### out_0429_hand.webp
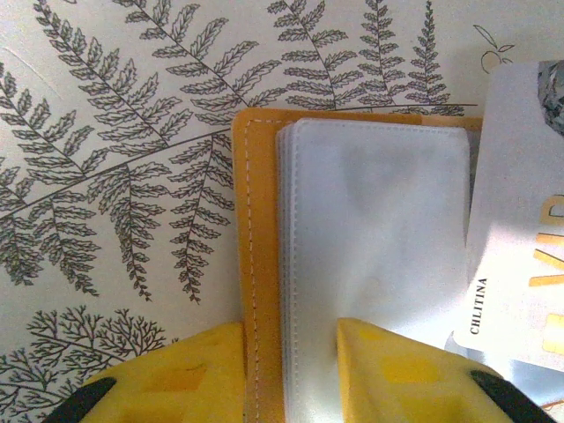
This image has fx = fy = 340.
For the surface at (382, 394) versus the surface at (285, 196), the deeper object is the surface at (285, 196).
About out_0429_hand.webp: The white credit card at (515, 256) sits 10 cm from the camera.
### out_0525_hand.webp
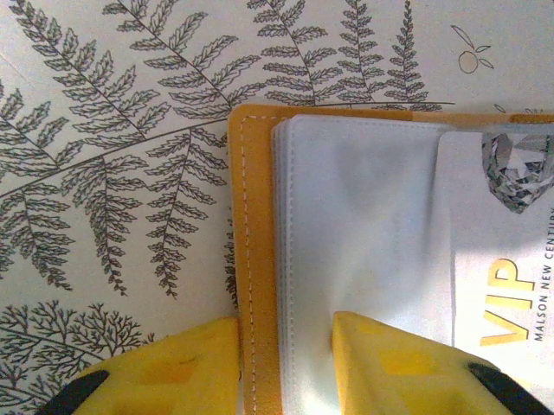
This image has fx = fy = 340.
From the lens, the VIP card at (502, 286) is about 11 cm away.
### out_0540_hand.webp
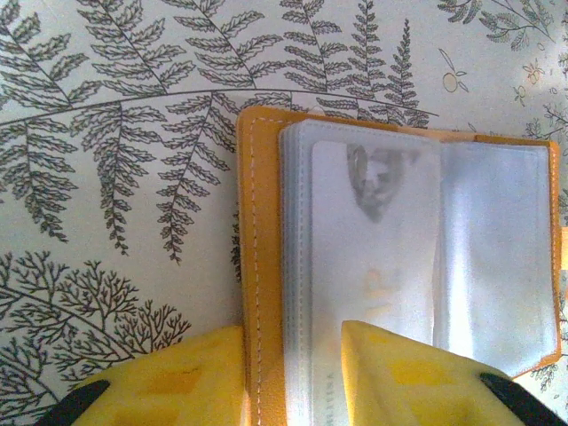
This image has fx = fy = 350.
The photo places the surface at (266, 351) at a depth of 9 cm.
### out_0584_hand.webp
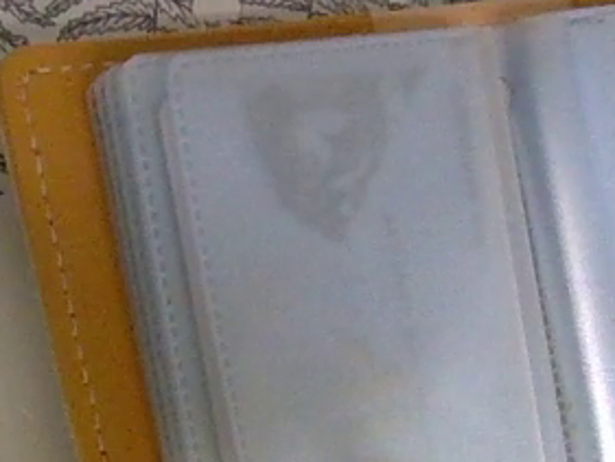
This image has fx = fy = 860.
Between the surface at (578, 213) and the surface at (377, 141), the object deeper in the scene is the surface at (578, 213).
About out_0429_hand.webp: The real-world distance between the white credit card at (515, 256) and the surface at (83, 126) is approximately 12 cm.
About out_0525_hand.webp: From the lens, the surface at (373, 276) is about 10 cm away.
